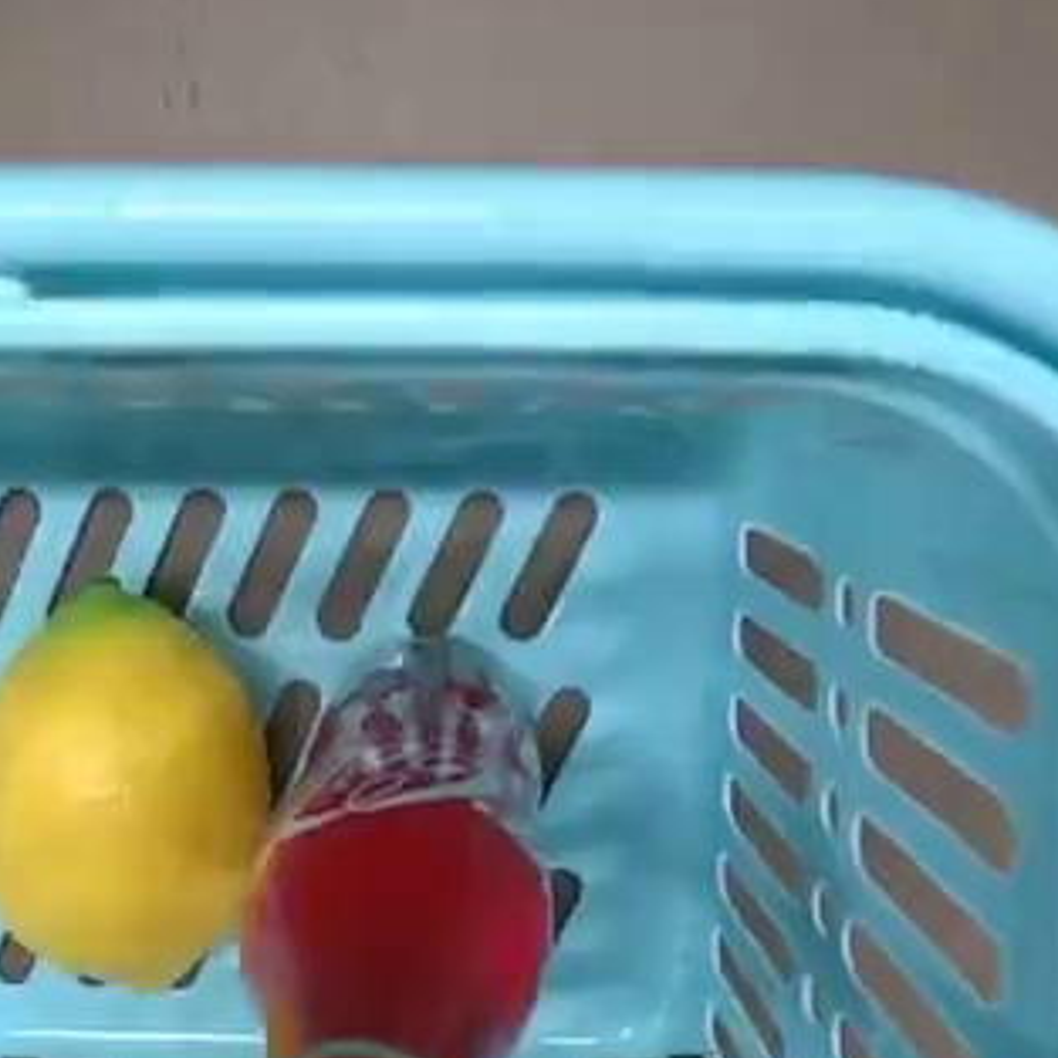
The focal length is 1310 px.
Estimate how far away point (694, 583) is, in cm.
30.7
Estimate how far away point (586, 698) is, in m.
0.32
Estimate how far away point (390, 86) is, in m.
0.28
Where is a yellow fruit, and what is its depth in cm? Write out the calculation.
Location: (123, 789)
Endpoints: (79, 974), (158, 608)
Apparent size = √((158 − 79)² + (974 − 608)²) = 374 px
Actual size ≈ 8.2 cm
Distance from the camera = focal length × actual size ÷ apparent size = 1310 × 8.2 ÷ 374 = 28.7 cm
